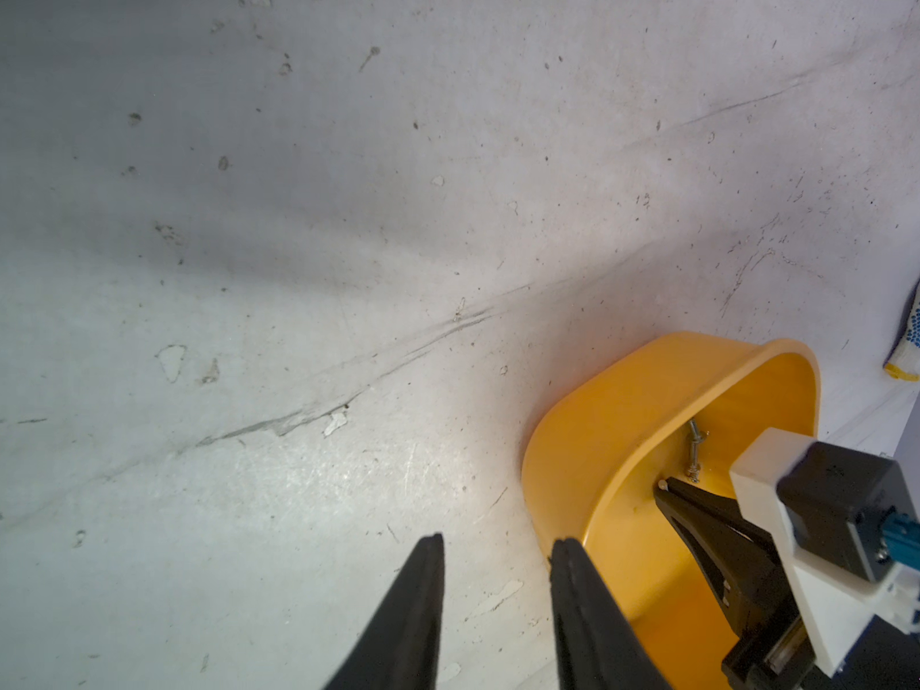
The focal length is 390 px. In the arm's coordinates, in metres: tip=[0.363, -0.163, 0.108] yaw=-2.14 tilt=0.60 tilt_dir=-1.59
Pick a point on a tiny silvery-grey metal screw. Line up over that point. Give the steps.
Tiny silvery-grey metal screw: at (698, 434)
Going straight down, the gripper lands at: (404, 435)
Error right in the picture ≈ 0.202 m
Error up in the picture ≈ -0.039 m
Picture right, in the arm's axes = (cos(yaw), sin(yaw)) = (cos(-2.14), sin(-2.14)) = (-0.539, -0.842)
Picture up, in the arm's axes = (-sin(yaw), cos(yaw)) = (0.842, -0.539)
Move = error right × picture right + error up × picture up = 0.202 × (-0.539, -0.842) + (-0.039) × (0.842, -0.539) = (-0.142, -0.149) m
Target = tip + move = (0.363, -0.163) + (-0.142, -0.149) = (0.221, -0.312) m
Length of the move = √((-0.142)² + (-0.149)²) = 0.206 m
Lined up before moving (within 0.02 m)? 0.206 ≥ 0.02, so no
